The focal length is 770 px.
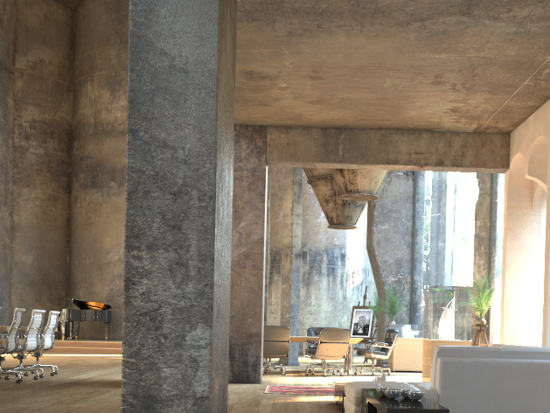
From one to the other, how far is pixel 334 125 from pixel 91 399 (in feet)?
18.2

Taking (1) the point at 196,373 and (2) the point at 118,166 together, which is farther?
(2) the point at 118,166

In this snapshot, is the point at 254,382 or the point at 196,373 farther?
the point at 254,382

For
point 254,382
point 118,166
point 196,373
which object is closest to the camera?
point 196,373

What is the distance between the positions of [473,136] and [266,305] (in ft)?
26.4

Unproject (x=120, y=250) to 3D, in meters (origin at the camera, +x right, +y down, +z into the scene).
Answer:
(-4.98, 1.44, 25.14)

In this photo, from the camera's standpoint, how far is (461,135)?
38.7 feet

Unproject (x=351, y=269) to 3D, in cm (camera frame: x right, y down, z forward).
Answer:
(251, 208, 2537)

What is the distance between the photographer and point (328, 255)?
25.1m

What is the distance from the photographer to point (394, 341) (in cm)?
1418

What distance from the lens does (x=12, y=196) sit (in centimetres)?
2567

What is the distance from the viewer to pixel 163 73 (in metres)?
4.00

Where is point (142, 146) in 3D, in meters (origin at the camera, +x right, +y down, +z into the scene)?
(-0.65, -0.28, 3.94)

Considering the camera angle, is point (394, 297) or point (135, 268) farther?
point (394, 297)

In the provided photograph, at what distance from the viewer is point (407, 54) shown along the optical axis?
8.77 meters

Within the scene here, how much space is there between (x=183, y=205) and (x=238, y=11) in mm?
4361

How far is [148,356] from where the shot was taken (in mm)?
3777

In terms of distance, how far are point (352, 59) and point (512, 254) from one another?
4395mm

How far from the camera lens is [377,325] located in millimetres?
19608

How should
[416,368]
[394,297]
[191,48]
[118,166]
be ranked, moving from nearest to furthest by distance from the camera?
[191,48] → [416,368] → [394,297] → [118,166]

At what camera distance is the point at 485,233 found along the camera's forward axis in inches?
624

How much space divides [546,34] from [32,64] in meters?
21.6

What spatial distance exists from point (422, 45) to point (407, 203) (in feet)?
32.6
